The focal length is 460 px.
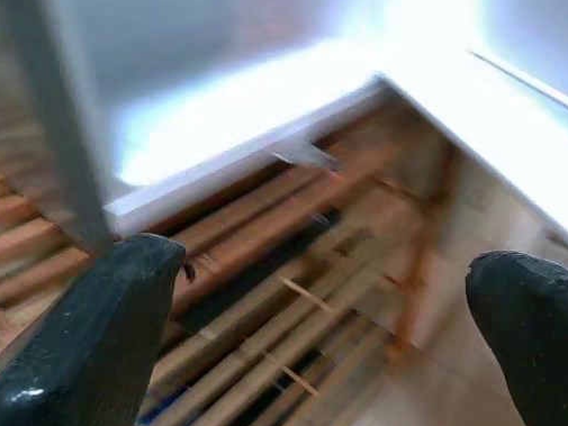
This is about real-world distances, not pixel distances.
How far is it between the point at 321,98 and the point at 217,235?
6.10 inches

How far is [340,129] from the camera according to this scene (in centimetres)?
40.2

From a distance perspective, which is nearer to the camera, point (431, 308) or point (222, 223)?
point (222, 223)

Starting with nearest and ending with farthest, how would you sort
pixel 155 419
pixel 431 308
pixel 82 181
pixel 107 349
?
pixel 107 349, pixel 82 181, pixel 155 419, pixel 431 308

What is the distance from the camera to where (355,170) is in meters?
0.412

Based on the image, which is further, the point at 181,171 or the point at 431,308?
the point at 431,308

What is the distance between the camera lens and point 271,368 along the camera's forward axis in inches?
18.83

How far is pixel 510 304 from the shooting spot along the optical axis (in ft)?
0.278

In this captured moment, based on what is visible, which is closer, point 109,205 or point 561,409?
point 561,409

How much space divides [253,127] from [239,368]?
244 millimetres

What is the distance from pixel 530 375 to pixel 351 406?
2.720ft

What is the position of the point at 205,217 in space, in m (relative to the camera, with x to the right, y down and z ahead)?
(-0.056, 0.003, 0.328)

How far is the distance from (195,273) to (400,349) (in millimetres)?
650

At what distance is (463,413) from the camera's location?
2.850 feet

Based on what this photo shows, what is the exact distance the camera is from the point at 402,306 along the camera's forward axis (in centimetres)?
80.2

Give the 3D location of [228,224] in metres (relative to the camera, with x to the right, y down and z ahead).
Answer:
(-0.040, 0.008, 0.337)

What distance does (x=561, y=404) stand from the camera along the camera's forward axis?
72 millimetres

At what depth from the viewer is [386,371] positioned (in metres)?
0.886

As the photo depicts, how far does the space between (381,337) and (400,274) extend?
12.5cm

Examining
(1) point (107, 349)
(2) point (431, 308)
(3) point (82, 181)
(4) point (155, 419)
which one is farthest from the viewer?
(2) point (431, 308)

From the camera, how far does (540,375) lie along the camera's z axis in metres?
0.077

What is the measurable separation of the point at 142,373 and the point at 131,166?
0.248 m

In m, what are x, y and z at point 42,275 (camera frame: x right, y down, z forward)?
(-0.158, 0.041, 0.302)
